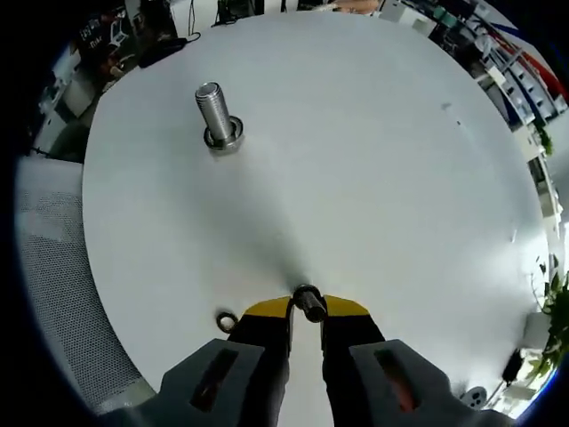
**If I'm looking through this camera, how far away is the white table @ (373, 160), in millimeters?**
163

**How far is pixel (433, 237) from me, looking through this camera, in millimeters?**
153

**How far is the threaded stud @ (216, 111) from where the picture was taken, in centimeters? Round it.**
10

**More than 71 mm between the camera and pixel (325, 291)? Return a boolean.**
True

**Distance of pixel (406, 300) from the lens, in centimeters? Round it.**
14

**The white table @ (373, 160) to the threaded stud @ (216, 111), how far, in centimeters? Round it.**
14

